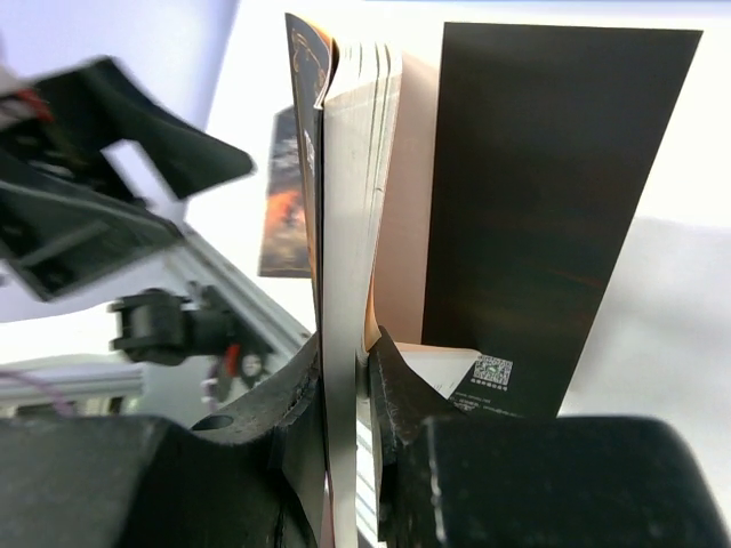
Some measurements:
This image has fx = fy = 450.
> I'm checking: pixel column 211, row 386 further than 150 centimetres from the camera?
no
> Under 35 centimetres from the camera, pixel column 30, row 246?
yes
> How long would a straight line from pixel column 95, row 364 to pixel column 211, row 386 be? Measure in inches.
about 12.0 inches
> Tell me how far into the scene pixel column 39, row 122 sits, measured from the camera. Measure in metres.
about 0.252 metres
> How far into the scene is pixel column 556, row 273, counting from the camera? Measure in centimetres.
about 15.0 centimetres
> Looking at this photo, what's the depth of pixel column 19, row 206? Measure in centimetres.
about 20.7 centimetres
